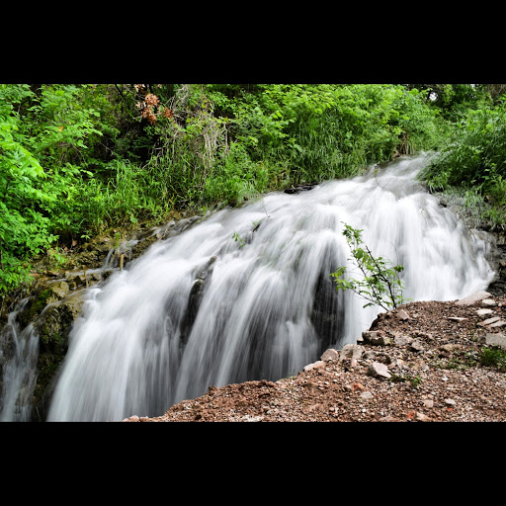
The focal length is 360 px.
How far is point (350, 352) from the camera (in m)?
2.625
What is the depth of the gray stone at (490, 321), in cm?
264.1
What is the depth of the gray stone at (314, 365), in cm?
261.0
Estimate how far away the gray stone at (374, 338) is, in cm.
271.6
